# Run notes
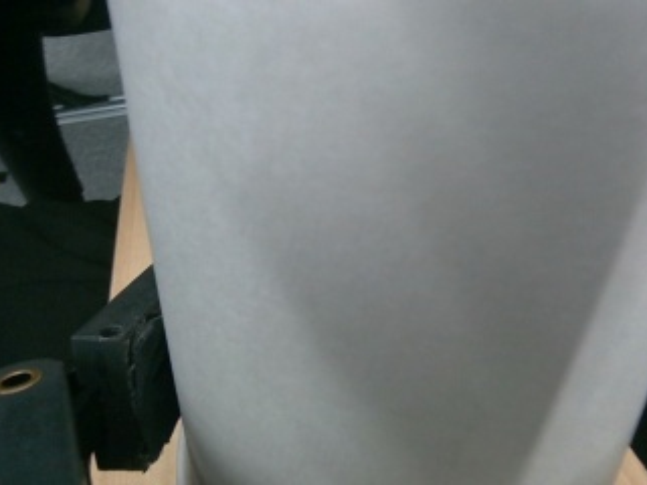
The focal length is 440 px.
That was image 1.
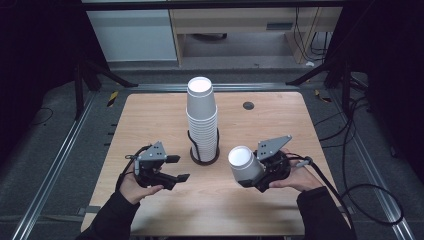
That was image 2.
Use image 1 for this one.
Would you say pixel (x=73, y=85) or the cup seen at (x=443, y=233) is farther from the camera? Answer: Measured from the camera, the farther of pixel (x=73, y=85) and the cup seen at (x=443, y=233) is pixel (x=73, y=85).
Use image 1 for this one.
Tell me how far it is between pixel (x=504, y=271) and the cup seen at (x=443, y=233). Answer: The 3D distance between pixel (x=504, y=271) and the cup seen at (x=443, y=233) comes to 0.3 in.
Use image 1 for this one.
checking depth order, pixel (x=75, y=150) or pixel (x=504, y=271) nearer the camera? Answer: Of pixel (x=75, y=150) and pixel (x=504, y=271), the lower depth value goes to pixel (x=504, y=271).
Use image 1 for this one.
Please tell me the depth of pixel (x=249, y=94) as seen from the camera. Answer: Pixel (x=249, y=94) lies at roughly 1.6 in from the camera.
